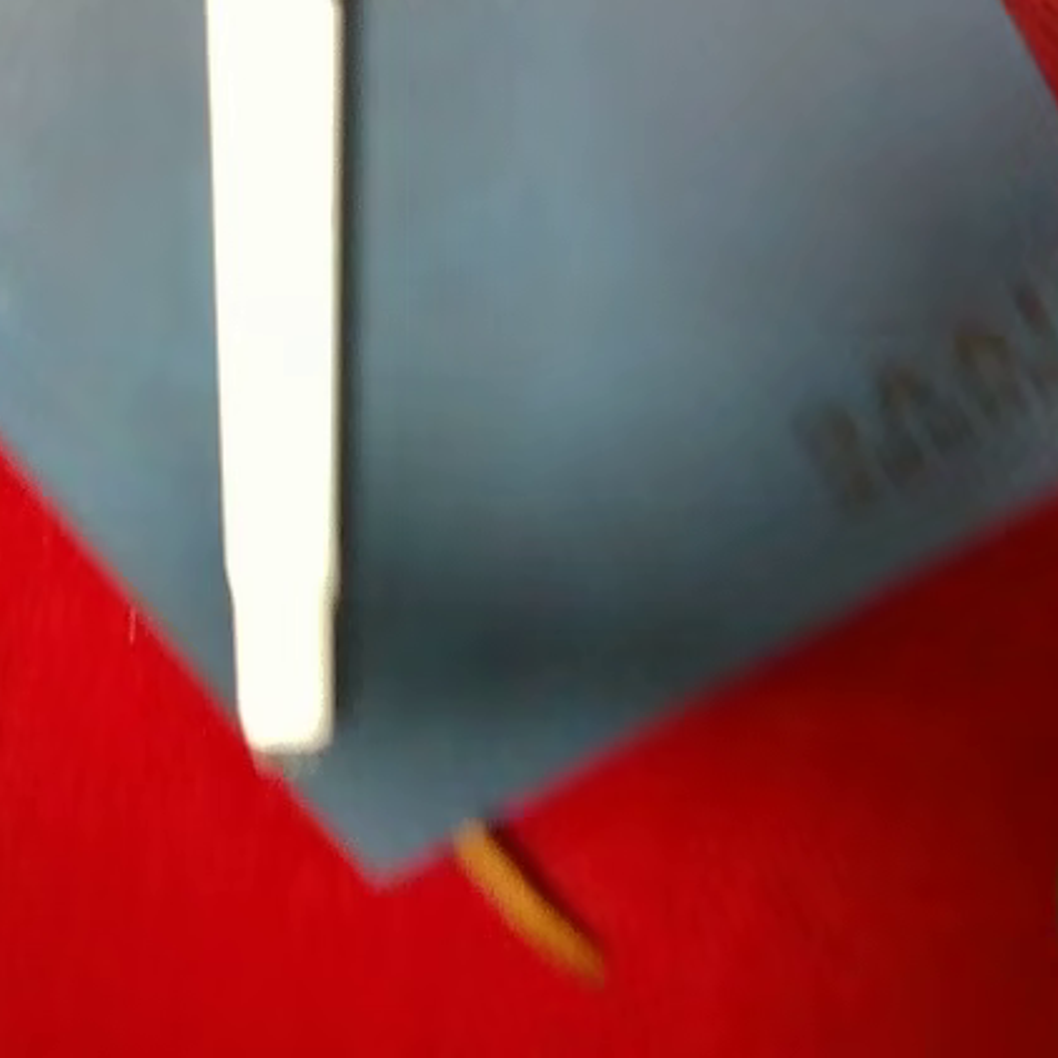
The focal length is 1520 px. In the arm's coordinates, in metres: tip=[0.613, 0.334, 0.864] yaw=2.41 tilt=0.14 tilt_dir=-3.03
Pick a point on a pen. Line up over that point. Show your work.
Pen: pixel (277, 357)
Spot straight below the gripper: (332, 460)
Offset right in the picture ≈ -0.008 m
Offset up in the picture ≈ 0.016 m
Picture right, in the arm's axes = (cos(yaw), sin(yaw)) = (cos(2.41), sin(2.41)) = (-0.744, 0.668)
Picture up, in the arm's axes = (-sin(yaw), cos(yaw)) = (-0.668, -0.744)
Move = offset right · picture right + offset up · picture up = -0.008 · (-0.744, 0.668) + 0.016 · (-0.668, -0.744) = (-0.005, -0.017) m
Goal = tip + move = (0.613, 0.334) + (-0.005, -0.017) = (0.608, 0.317) m
Length of the move = √((-0.005)² + (-0.017)²) = 0.018 m
Lined up already (within 0.02 m)? 0.018 < 0.02, so yes
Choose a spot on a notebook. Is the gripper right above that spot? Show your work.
Notebook: pixel (665, 231)
Spot straight below the gripper: (332, 460)
Offset right in the picture ≈ 0.049 m
Offset up in the picture ≈ 0.032 m
Picture right, in the arm's axes = (cos(yaw), sin(yaw)) = (cos(2.41), sin(2.41)) = (-0.744, 0.668)
Picture up, in the arm's axes = (-sin(yaw), cos(yaw)) = (-0.668, -0.744)
Move = offset right · picture right + offset up · picture up = 0.049 · (-0.744, 0.668) + 0.032 · (-0.668, -0.744) = (-0.058, 0.009) m
Goal = tip + move = (0.613, 0.334) + (-0.058, 0.009) = (0.555, 0.343) m
Length of the move = √((-0.058)² + 0.009²) = 0.059 m
Lined up (within 0.02 m)? 0.059 ≥ 0.02, so no
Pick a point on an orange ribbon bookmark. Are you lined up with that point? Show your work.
Orange ribbon bookmark: pixel (527, 903)
Spot straight below the gripper: (332, 460)
Offset right in the picture ≈ 0.034 m
Offset up in the picture ≈ -0.088 m
Picture right, in the arm's axes = (cos(yaw), sin(yaw)) = (cos(2.41), sin(2.41)) = (-0.744, 0.668)
Picture up, in the arm's axes = (-sin(yaw), cos(yaw)) = (-0.668, -0.744)
Move = offset right · picture right + offset up · picture up = 0.034 · (-0.744, 0.668) + (-0.088) · (-0.668, -0.744) = (0.033, 0.088) m
Goal = tip + move = (0.613, 0.334) + (0.033, 0.088) = (0.646, 0.422) m
Length of the move = √(0.033² + 0.088²) = 0.094 m
Lined up (within 0.02 m)? 0.094 ≥ 0.02, so no
